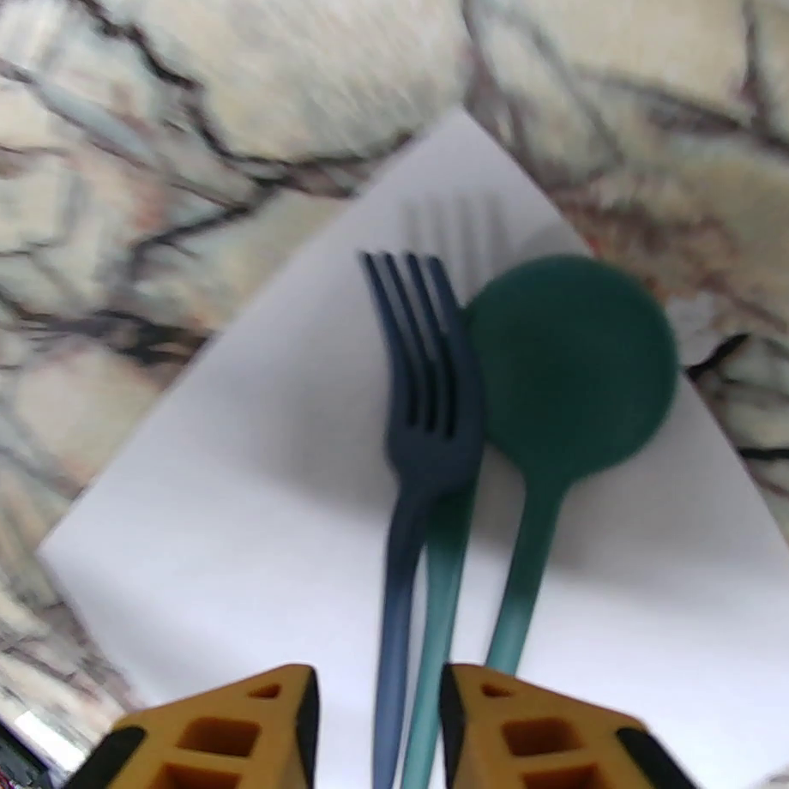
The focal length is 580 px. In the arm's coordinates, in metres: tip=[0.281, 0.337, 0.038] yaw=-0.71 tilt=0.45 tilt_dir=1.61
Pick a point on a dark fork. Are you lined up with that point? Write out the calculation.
Dark fork: pixel (421, 374)
Where the gripper would land: (443, 554)
Offset right in the picture ≈ -0.005 m
Offset up in the picture ≈ 0.041 m
Picture right, in the arm's axes = (cos(yaw), sin(yaw)) = (cos(-0.71), sin(-0.71)) = (0.758, -0.652)
Picture up, in the arm's axes = (-sin(yaw), cos(yaw)) = (0.652, 0.758)
Move = offset right × picture right + offset up × picture up = -0.005 × (0.758, -0.652) + 0.041 × (0.652, 0.758) = (0.023, 0.034) m
Target = tip + move = (0.281, 0.337) + (0.023, 0.034) = (0.304, 0.371) m
Length of the move = √(0.023² + 0.034²) = 0.041 m
Lined up (within 0.02 m)? 0.041 ≥ 0.02, so no
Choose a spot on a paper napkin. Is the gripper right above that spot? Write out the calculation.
Paper napkin: pixel (232, 511)
Where the gripper would land: (443, 554)
Offset right in the picture ≈ -0.055 m
Offset up in the picture ≈ 0.001 m
Picture right, in the arm's axes = (cos(yaw), sin(yaw)) = (cos(-0.71), sin(-0.71)) = (0.758, -0.652)
Picture up, in the arm's axes = (-sin(yaw), cos(yaw)) = (0.652, 0.758)
Move = offset right × picture right + offset up × picture up = -0.055 × (0.758, -0.652) + 0.001 × (0.652, 0.758) = (-0.041, 0.037) m
Target = tip + move = (0.281, 0.337) + (-0.041, 0.037) = (0.240, 0.374) m
Length of the move = √((-0.041)² + 0.037²) = 0.055 m
Lined up (within 0.02 m)? 0.055 ≥ 0.02, so no
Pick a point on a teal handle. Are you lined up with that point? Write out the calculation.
Teal handle: pixel (438, 597)
Where the gripper would land: (443, 554)
Offset right in the picture ≈ 0.000 m
Offset up in the picture ≈ -0.012 m
Picture right, in the arm's axes = (cos(yaw), sin(yaw)) = (cos(-0.71), sin(-0.71)) = (0.758, -0.652)
Picture up, in the arm's axes = (-sin(yaw), cos(yaw)) = (0.652, 0.758)
Move = offset right × picture right + offset up × picture up = 0.000 × (0.758, -0.652) + (-0.012) × (0.652, 0.758) = (-0.008, -0.009) m
Target = tip + move = (0.281, 0.337) + (-0.008, -0.009) = (0.273, 0.328) m
Length of the move = √((-0.008)² + (-0.009)²) = 0.012 m
Lined up (within 0.02 m)? 0.012 < 0.02, so yes
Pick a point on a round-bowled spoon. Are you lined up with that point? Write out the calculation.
Round-bowled spoon: pixel (575, 357)
Where the gripper would land: (443, 554)
Offset right in the picture ≈ 0.025 m
Offset up in the picture ≈ 0.046 m
Picture right, in the arm's axes = (cos(yaw), sin(yaw)) = (cos(-0.71), sin(-0.71)) = (0.758, -0.652)
Picture up, in the arm's axes = (-sin(yaw), cos(yaw)) = (0.652, 0.758)
Move = offset right × picture right + offset up × picture up = 0.025 × (0.758, -0.652) + 0.046 × (0.652, 0.758) = (0.049, 0.019) m
Target = tip + move = (0.281, 0.337) + (0.049, 0.019) = (0.330, 0.356) m
Length of the move = √(0.049² + 0.019²) = 0.053 m
Lined up (within 0.02 m)? 0.053 ≥ 0.02, so no
